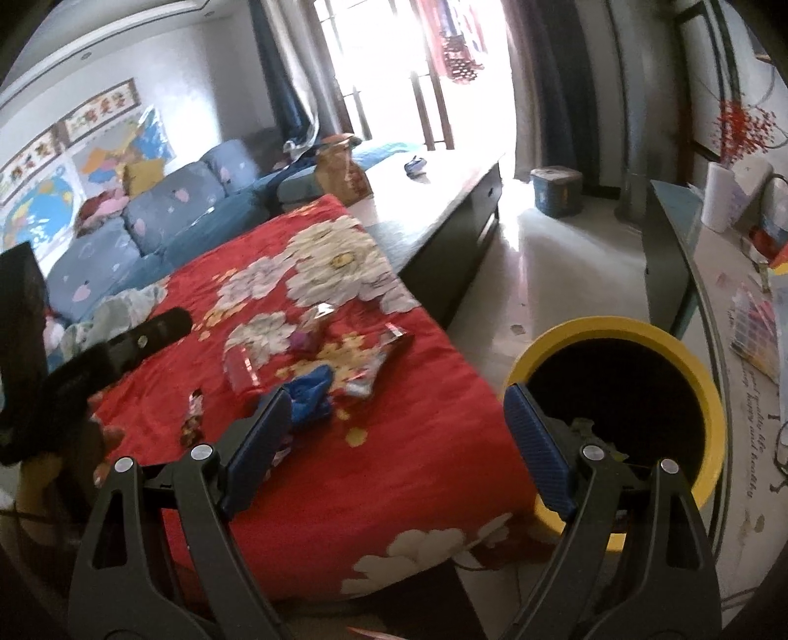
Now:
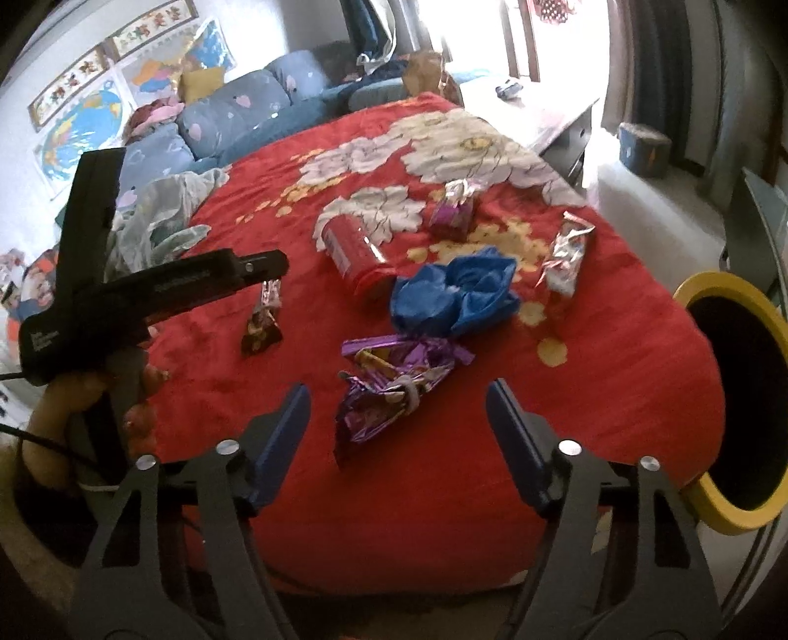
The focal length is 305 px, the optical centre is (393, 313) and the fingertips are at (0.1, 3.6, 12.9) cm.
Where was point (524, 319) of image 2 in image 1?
[340, 414]
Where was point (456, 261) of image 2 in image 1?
[294, 381]
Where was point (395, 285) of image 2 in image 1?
[260, 401]
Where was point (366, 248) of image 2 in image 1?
[247, 374]
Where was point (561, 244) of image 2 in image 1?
[373, 355]
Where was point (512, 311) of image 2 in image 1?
[331, 410]
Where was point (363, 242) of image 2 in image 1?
[246, 369]
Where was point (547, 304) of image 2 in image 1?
[354, 403]
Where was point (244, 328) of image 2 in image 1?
[181, 430]
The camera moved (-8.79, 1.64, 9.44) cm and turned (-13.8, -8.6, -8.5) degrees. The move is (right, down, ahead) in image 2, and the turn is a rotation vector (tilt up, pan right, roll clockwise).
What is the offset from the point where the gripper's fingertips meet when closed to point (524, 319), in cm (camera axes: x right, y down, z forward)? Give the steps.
In image 1: (340, 414)
Lens distortion: too large to triangulate
Estimated depth ≈ 16.1 cm
Right of the camera ≈ 7.4 cm
Down from the camera ≈ 0.3 cm
Offset = (right, down, depth) - fingertips = (7.4, 0.3, 16.1) - (0.1, 3.6, 12.9) = (7.3, -3.3, 3.2) cm
Is that point where the fingertips would close? no
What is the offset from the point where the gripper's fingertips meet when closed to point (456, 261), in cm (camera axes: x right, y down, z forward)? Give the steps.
In image 1: (294, 381)
Lens distortion: too large to triangulate
Estimated depth ≈ 17.2 cm
Right of the camera = (x - centre x) · depth / focal length = (456 - 393) · 17.2 / 305 = 3.6 cm
Down from the camera = (y - centre y) · depth / focal length = (261 - 313) · 17.2 / 305 = -2.9 cm
Offset = (right, down, depth) - fingertips = (3.6, -2.9, 17.2) - (0.1, 3.6, 12.9) = (3.5, -6.5, 4.3) cm
Is that point where the fingertips would close? no
